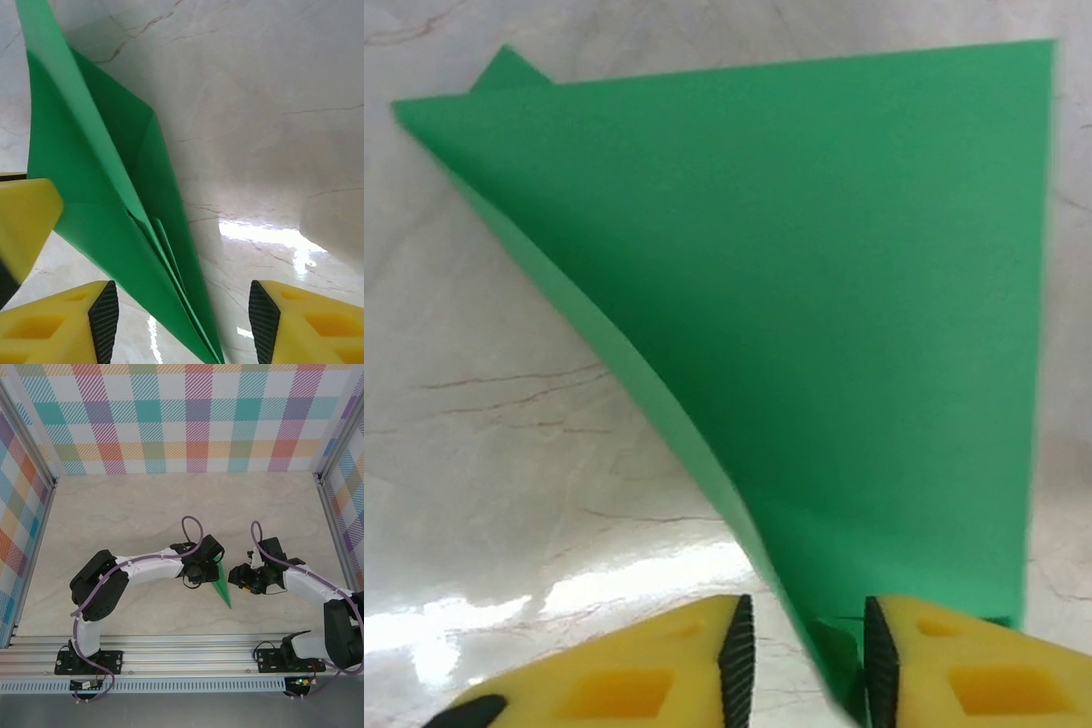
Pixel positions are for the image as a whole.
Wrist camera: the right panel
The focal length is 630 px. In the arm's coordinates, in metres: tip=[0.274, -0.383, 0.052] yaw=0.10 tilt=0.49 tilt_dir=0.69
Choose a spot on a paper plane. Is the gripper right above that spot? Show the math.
Paper plane: at (846, 290)
Spot straight below the gripper: (740, 543)
Gap right in the picture: about 0.021 m
Gap up in the picture: about 0.048 m
Picture right, in the arm's axes = (cos(yaw), sin(yaw)) = (cos(0.10), sin(0.10)) = (0.995, 0.100)
Picture up, in the arm's axes = (-sin(yaw), cos(yaw)) = (-0.100, 0.995)
Move = gap right * picture right + gap up * picture up = 0.021 * (0.995, 0.100) + 0.048 * (-0.100, 0.995) = (0.016, 0.050) m
New position = tip + move = (0.274, -0.383) + (0.016, 0.050) = (0.290, -0.333) m
Length of the move = sqrt(0.016^2 + 0.050^2) = 0.052 m
Lined up (within 0.02 m)? 0.052 >= 0.02, so no
